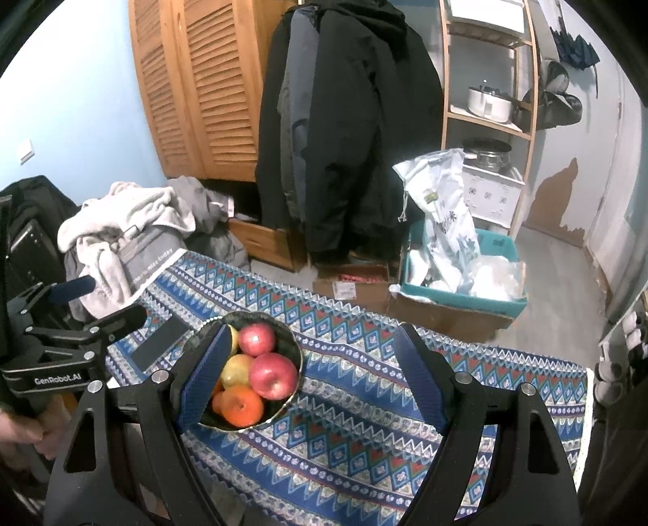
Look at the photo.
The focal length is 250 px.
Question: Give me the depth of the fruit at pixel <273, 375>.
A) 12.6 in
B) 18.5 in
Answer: A

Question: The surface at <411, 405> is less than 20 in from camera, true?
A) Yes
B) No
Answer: A

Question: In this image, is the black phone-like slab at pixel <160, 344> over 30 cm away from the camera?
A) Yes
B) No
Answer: A

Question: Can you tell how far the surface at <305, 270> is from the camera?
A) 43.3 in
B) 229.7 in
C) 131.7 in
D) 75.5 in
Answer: A

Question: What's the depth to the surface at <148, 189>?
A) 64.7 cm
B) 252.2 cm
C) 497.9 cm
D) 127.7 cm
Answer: A

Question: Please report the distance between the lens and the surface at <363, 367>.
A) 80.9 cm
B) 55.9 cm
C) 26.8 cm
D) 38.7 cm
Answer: D

